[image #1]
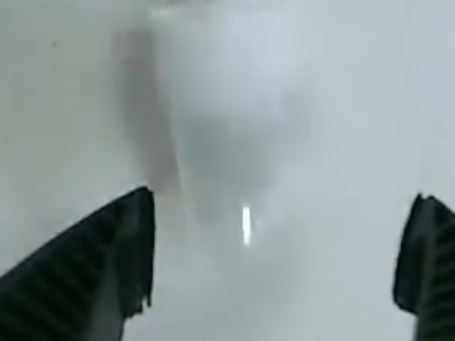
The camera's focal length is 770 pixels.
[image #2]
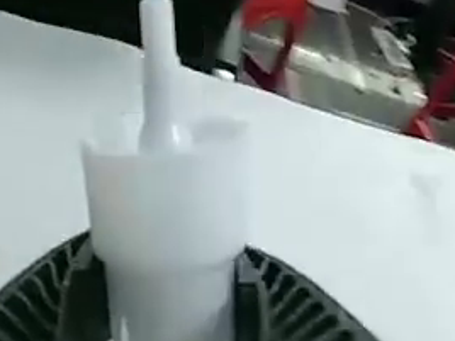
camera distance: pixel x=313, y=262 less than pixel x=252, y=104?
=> Yes
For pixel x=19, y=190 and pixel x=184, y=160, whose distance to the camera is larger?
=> Pixel x=19, y=190
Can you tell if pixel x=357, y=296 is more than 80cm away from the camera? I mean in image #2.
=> No
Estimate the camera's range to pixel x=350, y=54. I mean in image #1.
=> 14.2cm
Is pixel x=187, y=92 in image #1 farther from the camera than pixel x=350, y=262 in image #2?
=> No
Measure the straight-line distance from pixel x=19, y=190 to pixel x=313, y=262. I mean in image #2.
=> 17.5cm
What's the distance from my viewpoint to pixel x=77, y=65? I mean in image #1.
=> 13.8cm
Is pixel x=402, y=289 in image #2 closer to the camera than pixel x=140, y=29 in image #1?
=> No
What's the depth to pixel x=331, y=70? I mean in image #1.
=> 14.2cm
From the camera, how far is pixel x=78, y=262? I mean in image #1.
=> 11.5cm
